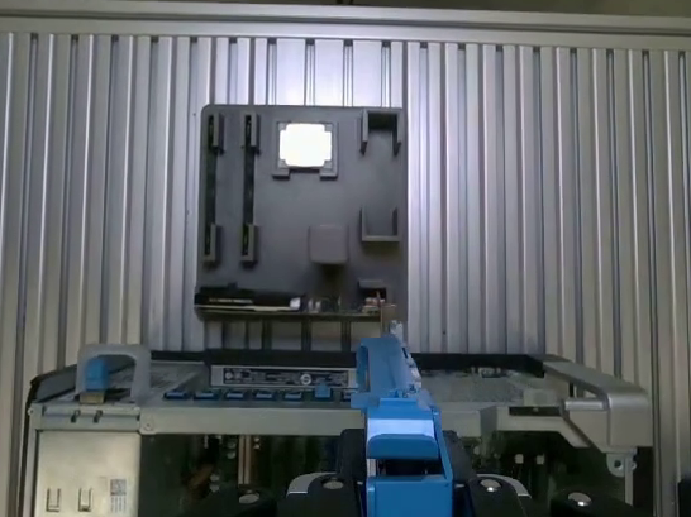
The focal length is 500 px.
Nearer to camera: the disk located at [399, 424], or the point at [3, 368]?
the disk located at [399, 424]
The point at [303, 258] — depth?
approximately 0.489 m
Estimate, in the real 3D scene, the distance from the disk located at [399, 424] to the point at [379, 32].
approximately 0.484 m
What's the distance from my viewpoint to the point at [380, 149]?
approximately 0.498 m
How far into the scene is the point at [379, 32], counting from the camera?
approximately 0.512 m
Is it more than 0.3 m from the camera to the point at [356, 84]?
yep
